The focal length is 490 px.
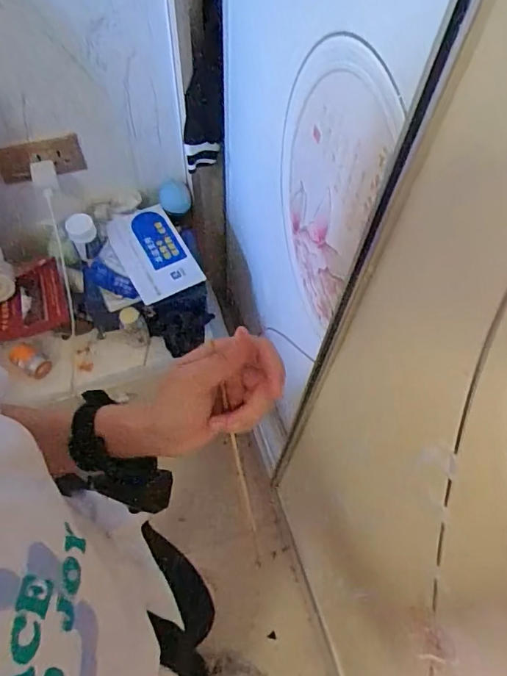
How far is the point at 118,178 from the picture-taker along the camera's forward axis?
3.341 feet

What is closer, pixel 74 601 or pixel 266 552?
pixel 74 601

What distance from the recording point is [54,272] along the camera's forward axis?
1.049m

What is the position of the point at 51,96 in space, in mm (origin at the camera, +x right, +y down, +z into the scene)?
(-353, -421, 858)

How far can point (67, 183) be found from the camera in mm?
961

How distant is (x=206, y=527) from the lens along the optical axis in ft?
4.315

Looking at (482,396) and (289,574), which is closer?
(482,396)

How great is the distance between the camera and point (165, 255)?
1010 millimetres

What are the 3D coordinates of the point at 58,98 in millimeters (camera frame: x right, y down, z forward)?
(-343, -422, 865)

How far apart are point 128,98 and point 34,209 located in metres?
0.284

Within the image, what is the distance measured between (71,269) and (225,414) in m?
0.812

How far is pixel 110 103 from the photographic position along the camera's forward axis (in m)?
0.888

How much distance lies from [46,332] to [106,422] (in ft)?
2.428

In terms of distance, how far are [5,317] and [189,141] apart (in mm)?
519

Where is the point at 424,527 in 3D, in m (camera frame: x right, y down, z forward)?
(0.144, 0.160, 0.416)

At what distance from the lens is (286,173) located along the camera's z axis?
681 mm

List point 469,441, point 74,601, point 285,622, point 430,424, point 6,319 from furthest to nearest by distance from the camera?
point 285,622 → point 6,319 → point 430,424 → point 469,441 → point 74,601

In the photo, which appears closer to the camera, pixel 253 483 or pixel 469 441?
pixel 469 441

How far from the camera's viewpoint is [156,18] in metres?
0.728

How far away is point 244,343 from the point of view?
354mm

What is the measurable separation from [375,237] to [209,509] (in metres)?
1.118

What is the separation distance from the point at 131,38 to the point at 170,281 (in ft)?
1.376

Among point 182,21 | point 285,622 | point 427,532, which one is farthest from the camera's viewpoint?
point 285,622
